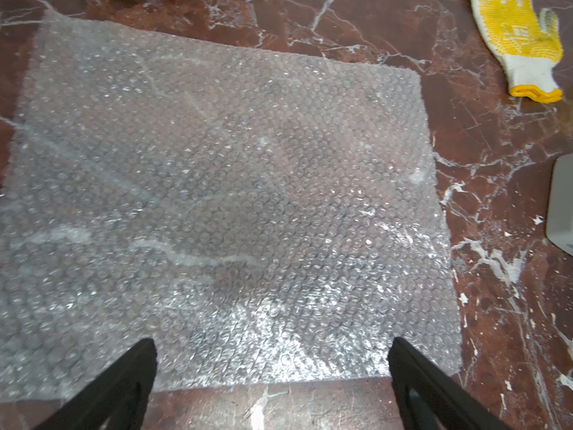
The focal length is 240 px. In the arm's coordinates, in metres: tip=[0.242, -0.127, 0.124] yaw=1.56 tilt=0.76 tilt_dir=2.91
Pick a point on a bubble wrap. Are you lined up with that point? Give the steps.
Bubble wrap: pixel (218, 214)
Spot straight below the gripper: (243, 315)
Error right in the picture ≈ -0.025 m
Error up in the picture ≈ 0.082 m
Picture right, in the arm's axes = (cos(yaw), sin(yaw)) = (cos(1.56), sin(1.56)) = (0.011, 1.000)
Picture up, in the arm's axes = (-sin(yaw), cos(yaw)) = (-1.000, 0.011)
Move = error right · picture right + error up · picture up = -0.025 · (0.011, 1.000) + 0.082 · (-1.000, 0.011) = (-0.082, -0.024) m
New position = tip + move = (0.242, -0.127) + (-0.082, -0.024) = (0.160, -0.151) m
Length of the move = √((-0.082)² + (-0.024)²) = 0.085 m
Lined up (within 0.02 m)? 0.085 ≥ 0.02, so no
